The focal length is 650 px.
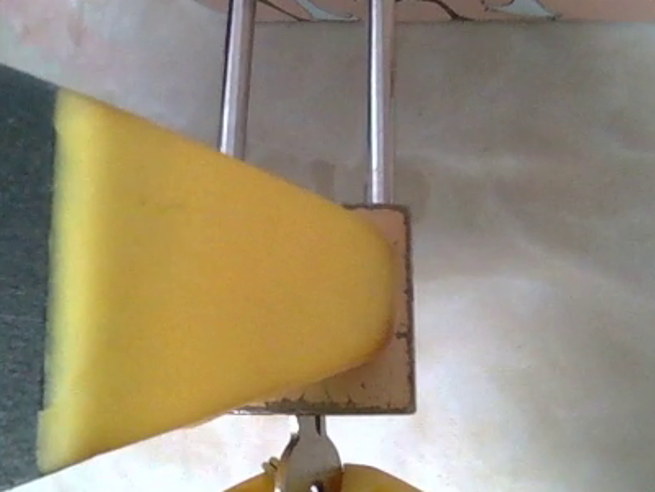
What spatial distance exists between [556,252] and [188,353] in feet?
0.281

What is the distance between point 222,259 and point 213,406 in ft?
0.047

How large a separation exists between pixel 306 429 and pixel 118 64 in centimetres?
21.9

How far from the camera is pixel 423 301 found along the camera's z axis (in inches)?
5.55

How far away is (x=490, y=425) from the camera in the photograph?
125 mm

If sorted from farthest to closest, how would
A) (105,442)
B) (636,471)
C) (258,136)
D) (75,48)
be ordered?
(75,48) → (258,136) → (636,471) → (105,442)

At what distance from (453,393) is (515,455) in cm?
1.7

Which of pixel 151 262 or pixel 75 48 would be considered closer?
pixel 151 262

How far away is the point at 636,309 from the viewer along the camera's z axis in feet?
0.369

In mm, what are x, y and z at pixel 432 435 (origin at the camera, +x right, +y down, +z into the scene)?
(22, 39, 133)

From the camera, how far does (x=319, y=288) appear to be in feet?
0.227

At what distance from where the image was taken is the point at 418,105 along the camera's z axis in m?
0.154

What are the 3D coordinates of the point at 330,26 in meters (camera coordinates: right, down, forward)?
(0.001, -0.061, 0.180)

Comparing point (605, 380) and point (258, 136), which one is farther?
point (258, 136)

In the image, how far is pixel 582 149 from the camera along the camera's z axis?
0.410ft

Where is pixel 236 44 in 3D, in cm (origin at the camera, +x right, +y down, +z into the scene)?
(-1.3, -2.8, 9.1)

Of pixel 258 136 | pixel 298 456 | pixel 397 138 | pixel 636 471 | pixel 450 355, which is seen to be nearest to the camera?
pixel 298 456

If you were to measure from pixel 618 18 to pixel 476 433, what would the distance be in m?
0.084

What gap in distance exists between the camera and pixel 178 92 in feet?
0.739

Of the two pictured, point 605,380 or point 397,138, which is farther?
point 397,138

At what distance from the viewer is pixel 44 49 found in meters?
0.318

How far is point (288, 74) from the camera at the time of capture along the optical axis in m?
0.188

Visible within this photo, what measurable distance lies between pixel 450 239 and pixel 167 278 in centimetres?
9.0
